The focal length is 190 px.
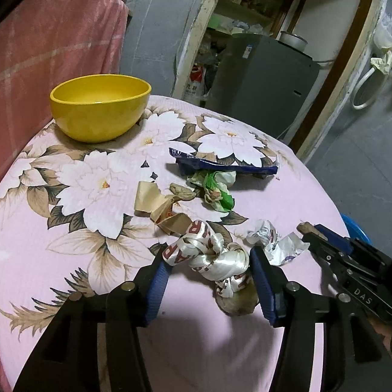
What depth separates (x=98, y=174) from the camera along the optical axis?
170 mm

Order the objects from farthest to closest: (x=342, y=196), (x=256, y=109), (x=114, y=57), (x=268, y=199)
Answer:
1. (x=256, y=109)
2. (x=342, y=196)
3. (x=114, y=57)
4. (x=268, y=199)

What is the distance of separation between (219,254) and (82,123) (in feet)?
0.612

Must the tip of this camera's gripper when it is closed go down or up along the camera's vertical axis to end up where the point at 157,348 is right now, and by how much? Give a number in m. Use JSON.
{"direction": "down", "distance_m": 0.051}

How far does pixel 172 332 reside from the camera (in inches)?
3.57

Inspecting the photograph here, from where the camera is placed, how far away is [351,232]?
15.96 inches

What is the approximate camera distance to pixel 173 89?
1.939 ft

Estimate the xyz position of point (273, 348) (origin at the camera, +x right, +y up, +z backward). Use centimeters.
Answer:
(5.5, -11.2, -9.3)

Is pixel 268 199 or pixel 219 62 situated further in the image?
pixel 219 62

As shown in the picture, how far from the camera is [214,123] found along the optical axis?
0.264 m

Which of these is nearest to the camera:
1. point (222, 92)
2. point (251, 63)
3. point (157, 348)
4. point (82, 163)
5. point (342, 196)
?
point (157, 348)

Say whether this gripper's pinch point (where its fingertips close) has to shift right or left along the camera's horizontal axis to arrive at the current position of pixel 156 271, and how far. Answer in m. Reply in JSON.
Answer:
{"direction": "left", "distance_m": 0.029}

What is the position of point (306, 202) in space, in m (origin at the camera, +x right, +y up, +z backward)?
(0.152, -0.008, -0.222)

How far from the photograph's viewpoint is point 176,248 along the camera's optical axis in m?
0.098

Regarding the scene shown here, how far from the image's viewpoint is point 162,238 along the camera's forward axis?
14.0 centimetres

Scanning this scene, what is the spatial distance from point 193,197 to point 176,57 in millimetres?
568

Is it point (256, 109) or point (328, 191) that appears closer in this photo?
point (328, 191)

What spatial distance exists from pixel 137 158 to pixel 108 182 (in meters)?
0.052

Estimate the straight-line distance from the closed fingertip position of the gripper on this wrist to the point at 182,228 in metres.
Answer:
0.027

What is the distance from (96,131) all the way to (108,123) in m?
0.016

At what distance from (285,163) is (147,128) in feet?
0.691

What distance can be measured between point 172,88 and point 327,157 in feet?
2.830

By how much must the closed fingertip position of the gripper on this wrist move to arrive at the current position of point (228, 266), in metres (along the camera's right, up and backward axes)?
(0.009, 0.000, 0.030)

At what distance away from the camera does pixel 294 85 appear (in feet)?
2.965

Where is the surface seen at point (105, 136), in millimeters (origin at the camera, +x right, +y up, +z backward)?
(-110, 72, -195)

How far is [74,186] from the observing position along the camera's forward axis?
0.147m
